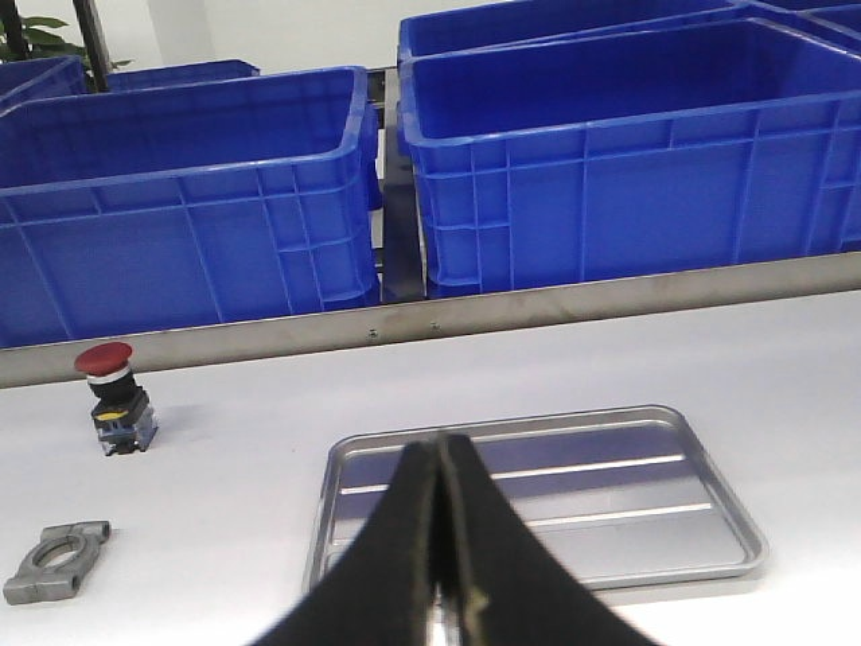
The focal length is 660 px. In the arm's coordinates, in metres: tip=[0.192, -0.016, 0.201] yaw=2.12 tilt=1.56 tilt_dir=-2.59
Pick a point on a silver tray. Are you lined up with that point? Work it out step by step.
Silver tray: pixel (620, 490)
Spot straight below the gripper: below the picture
Offset right in the picture: about 0.092 m
Offset up in the picture: about 0.232 m
Picture right, in the arm's axes = (cos(yaw), sin(yaw)) = (cos(2.12), sin(2.12)) = (-0.522, 0.853)
Picture up, in the arm's axes = (-sin(yaw), cos(yaw)) = (-0.853, -0.522)
Move = offset right * picture right + offset up * picture up = 0.092 * (-0.522, 0.853) + 0.232 * (-0.853, -0.522) = (-0.246, -0.043) m
Target = tip + move = (0.192, -0.016) + (-0.246, -0.043) = (-0.054, -0.059) m
Distance to move = sqrt((-0.246)^2 + (-0.043)^2) = 0.250 m
Lined up (within 0.02 m)? 0.250 >= 0.02, so no
